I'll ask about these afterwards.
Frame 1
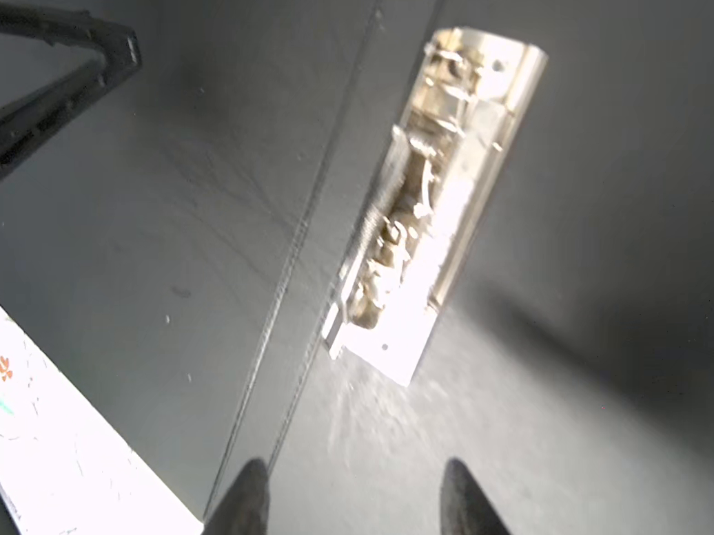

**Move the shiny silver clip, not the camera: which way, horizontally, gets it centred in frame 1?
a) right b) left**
b

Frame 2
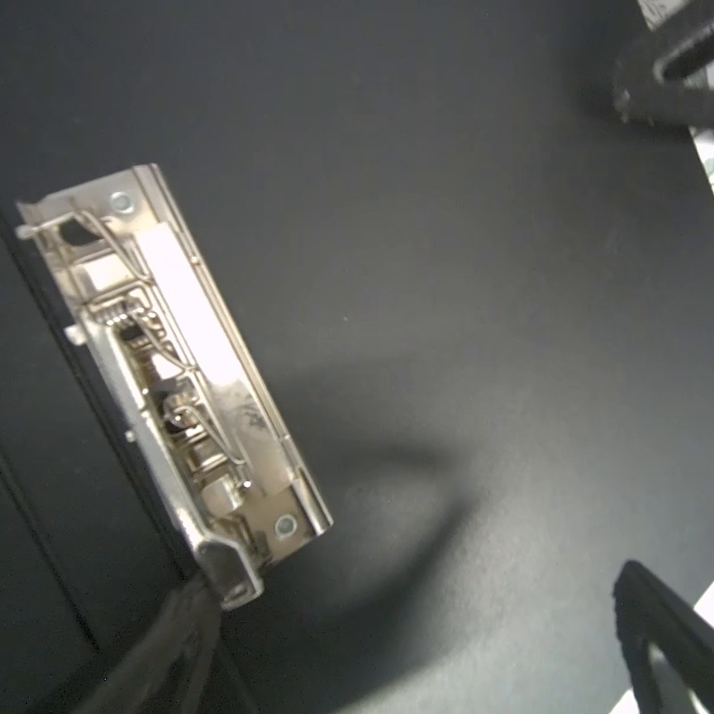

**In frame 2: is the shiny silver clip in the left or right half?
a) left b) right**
a

